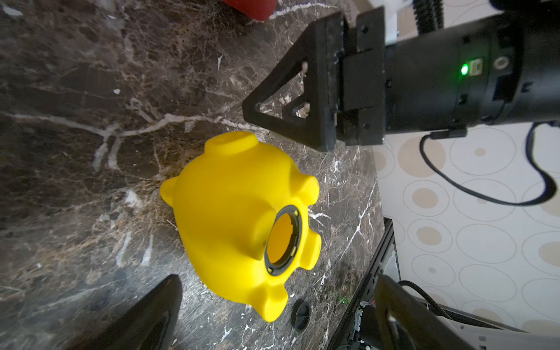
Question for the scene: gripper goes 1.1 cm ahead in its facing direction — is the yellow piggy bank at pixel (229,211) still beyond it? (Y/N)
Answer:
Y.
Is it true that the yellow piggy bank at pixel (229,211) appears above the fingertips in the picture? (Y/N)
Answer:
Y.
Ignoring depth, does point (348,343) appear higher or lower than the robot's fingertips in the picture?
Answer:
Lower.
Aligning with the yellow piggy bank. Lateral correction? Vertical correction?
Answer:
Left by 2.6 cm, up by 2.3 cm.
